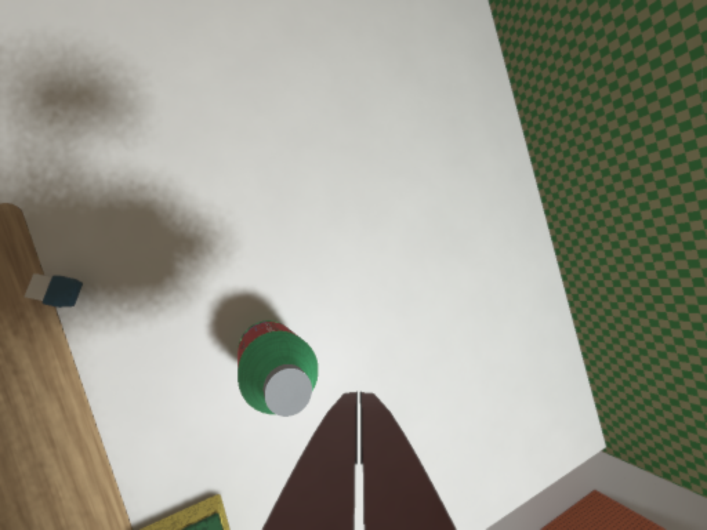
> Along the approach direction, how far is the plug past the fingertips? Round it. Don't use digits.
Seventeen centimetres.
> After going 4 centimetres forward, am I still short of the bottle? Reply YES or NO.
YES.
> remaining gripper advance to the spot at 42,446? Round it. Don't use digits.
Thirteen centimetres.
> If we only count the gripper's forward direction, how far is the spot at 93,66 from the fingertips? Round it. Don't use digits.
Twenty-seven centimetres.
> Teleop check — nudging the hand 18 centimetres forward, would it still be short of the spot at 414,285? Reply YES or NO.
YES.
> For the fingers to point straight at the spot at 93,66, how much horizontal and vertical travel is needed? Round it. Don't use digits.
Twenty-seven centimetres to the left / eighteen centimetres up.
